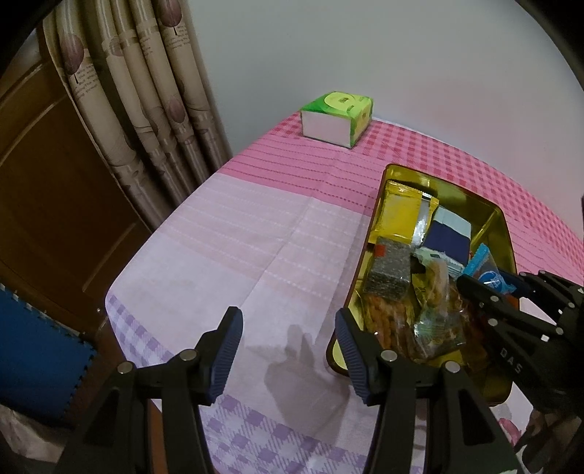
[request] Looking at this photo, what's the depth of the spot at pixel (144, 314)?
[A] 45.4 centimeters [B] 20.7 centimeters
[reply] B
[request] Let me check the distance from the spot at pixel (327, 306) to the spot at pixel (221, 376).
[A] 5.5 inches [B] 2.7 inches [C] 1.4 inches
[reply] A
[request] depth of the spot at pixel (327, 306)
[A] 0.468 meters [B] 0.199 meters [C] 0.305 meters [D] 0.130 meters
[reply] B
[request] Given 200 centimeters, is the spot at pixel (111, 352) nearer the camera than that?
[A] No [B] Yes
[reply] B
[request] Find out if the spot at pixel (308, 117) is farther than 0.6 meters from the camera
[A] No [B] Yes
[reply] A
